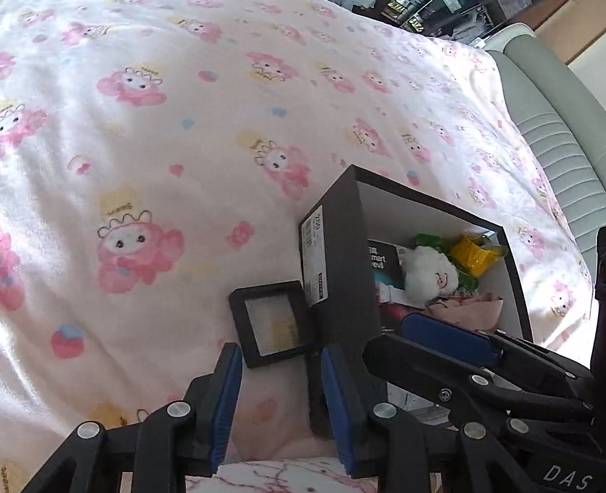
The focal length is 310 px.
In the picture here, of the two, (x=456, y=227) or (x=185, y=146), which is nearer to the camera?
(x=185, y=146)

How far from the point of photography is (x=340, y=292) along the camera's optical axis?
0.254m

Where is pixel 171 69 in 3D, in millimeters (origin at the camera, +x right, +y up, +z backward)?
(-169, 242, -334)

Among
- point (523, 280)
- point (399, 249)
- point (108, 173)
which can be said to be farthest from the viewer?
point (523, 280)

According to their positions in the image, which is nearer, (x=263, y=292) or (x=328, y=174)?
(x=263, y=292)

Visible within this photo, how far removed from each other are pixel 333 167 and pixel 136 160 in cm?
24.6

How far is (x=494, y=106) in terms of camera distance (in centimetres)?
89.5

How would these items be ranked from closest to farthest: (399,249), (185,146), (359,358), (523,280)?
(359,358), (185,146), (399,249), (523,280)

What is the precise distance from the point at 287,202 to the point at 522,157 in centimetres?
91.1

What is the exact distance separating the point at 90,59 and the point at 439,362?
1.567 feet

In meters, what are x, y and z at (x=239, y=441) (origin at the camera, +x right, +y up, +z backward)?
(-0.049, -0.157, -0.208)

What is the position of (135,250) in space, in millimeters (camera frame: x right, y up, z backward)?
(-141, -1, -232)

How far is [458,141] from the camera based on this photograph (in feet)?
2.245

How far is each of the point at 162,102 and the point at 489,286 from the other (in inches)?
19.95

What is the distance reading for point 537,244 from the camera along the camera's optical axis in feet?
1.793

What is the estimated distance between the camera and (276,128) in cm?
37.9

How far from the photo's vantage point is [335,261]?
0.268 meters

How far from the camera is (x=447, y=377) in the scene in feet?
0.311

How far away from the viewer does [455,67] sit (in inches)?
37.44

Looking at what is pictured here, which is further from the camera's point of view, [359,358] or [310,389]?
[310,389]

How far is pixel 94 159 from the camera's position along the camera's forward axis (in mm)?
239

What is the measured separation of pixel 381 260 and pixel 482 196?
0.452m

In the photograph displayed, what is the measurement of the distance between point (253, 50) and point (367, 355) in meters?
0.511
